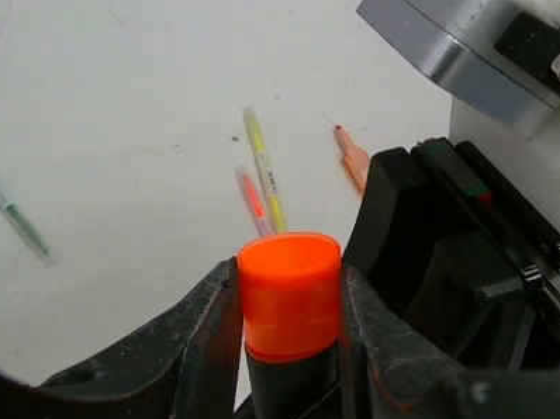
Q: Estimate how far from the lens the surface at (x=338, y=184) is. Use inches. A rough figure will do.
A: roughly 20 inches
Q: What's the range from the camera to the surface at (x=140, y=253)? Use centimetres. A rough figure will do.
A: roughly 42 centimetres
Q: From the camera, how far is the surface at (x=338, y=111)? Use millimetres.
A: roughly 545 millimetres
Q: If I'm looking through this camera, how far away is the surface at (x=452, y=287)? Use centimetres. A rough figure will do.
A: roughly 13 centimetres
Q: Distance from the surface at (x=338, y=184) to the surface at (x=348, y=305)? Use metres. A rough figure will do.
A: roughly 0.39 metres
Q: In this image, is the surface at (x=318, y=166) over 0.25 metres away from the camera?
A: yes
